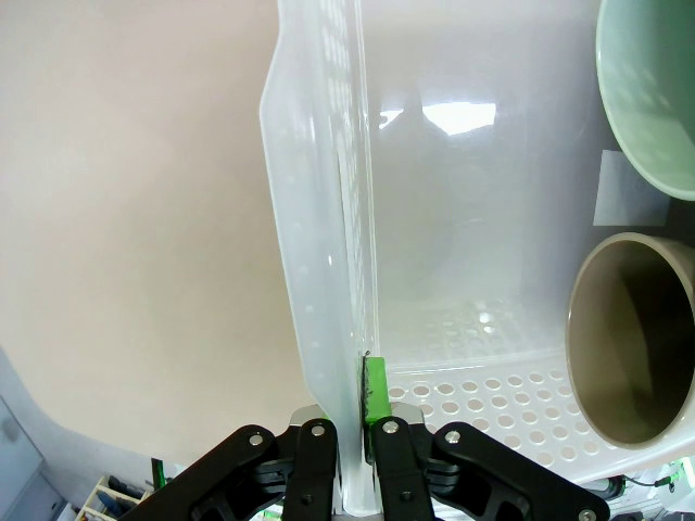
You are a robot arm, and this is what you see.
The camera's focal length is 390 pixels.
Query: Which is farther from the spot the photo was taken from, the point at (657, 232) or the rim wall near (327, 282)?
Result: The point at (657, 232).
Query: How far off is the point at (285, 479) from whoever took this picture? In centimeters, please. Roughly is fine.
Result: The depth is 10 centimeters.
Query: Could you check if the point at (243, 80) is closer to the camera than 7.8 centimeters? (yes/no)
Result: no
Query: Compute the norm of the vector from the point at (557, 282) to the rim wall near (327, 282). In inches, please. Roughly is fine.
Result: Straight line: 6 inches.
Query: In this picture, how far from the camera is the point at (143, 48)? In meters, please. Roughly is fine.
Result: Maybe 0.17 meters.
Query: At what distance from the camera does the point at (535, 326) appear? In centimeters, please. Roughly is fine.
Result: Depth: 21 centimeters.
